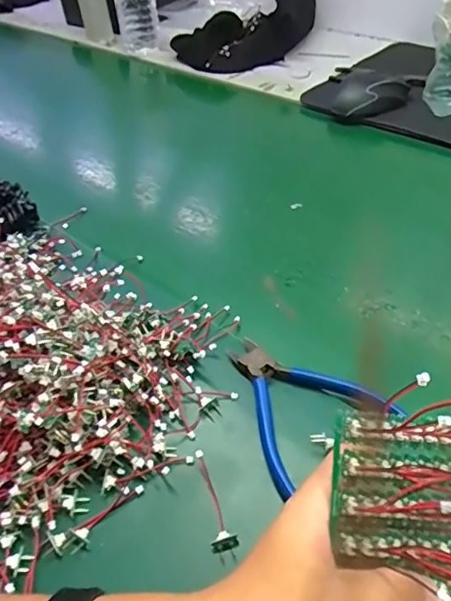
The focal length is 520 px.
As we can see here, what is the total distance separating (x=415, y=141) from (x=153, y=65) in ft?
1.838

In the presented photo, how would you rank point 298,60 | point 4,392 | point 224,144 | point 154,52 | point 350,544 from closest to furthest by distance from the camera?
point 350,544
point 4,392
point 298,60
point 154,52
point 224,144

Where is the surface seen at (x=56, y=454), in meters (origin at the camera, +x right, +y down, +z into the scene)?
(-0.109, 0.099, 0.342)

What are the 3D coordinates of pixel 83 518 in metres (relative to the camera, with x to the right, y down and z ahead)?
(-0.089, 0.136, 0.331)

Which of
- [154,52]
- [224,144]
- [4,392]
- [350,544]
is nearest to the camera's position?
[350,544]

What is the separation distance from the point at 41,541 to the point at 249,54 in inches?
32.02

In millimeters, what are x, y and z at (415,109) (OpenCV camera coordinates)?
(260, -260, 706)

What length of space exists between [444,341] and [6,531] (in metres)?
0.338

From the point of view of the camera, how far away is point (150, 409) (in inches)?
14.50

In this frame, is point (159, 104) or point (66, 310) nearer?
point (66, 310)

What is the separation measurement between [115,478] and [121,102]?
3.074ft

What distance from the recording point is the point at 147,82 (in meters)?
1.018

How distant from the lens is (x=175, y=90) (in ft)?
3.359

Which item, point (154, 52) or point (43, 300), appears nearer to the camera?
point (43, 300)

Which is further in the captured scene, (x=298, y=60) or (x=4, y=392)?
(x=298, y=60)

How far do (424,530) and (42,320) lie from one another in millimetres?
257

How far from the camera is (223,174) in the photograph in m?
1.126

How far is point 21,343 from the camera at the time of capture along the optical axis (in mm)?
340

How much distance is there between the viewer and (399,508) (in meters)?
0.250

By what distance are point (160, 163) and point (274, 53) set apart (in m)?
0.363

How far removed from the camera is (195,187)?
3.785 ft

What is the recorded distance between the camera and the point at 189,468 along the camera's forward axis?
1.138 ft

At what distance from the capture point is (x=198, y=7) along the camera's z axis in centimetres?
120.7
